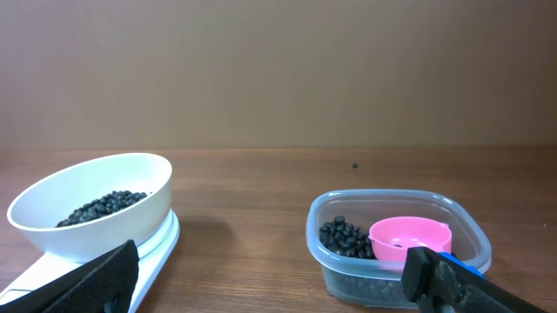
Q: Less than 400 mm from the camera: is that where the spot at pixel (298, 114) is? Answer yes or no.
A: no
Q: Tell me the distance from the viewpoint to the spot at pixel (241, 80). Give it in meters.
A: 0.59 m
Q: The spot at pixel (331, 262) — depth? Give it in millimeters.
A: 243 mm
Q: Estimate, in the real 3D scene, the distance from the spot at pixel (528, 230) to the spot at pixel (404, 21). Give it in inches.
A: 15 in
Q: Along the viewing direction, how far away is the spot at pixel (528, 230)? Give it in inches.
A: 14 in
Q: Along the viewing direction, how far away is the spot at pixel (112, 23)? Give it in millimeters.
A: 569 mm
